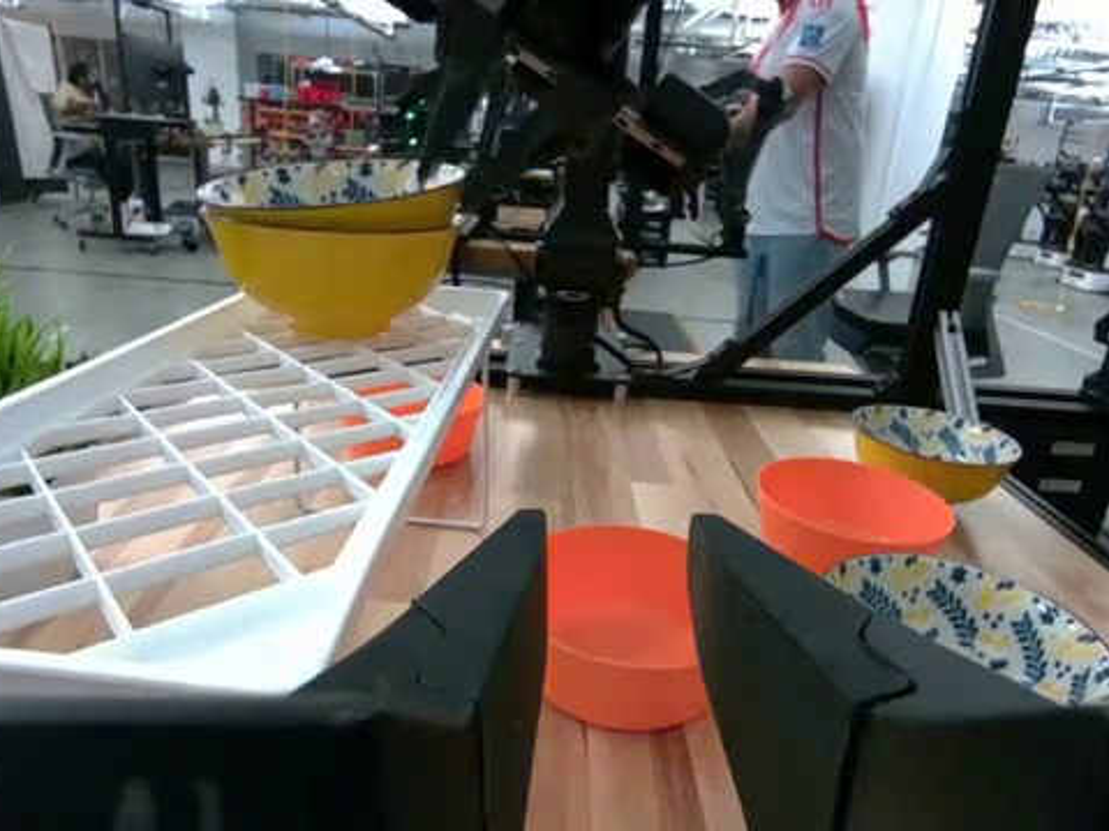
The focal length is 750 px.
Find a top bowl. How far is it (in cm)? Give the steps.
Location: (396, 206)
Edges: (197, 196), (458, 196)
Apparent size = 458 - 197 = 261 px
Physical size: about 11.1 cm
Depth = focal length * physical size / apparent size = 750 * 11.1 / 261 = 31.9 cm
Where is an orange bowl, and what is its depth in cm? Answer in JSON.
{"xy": [627, 684], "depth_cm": 31.5}
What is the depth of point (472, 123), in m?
0.35
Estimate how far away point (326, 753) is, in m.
0.03
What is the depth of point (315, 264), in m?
0.32
